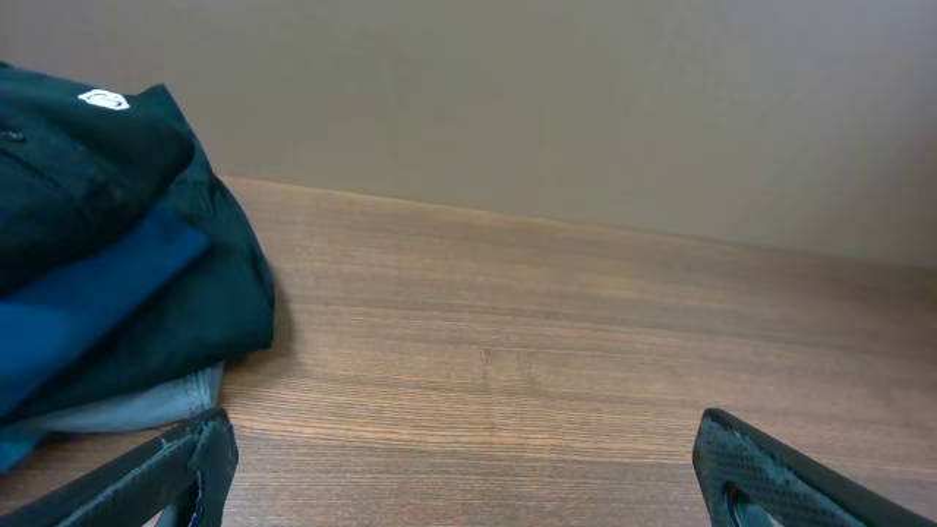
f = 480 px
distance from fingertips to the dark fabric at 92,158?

10.2 in.

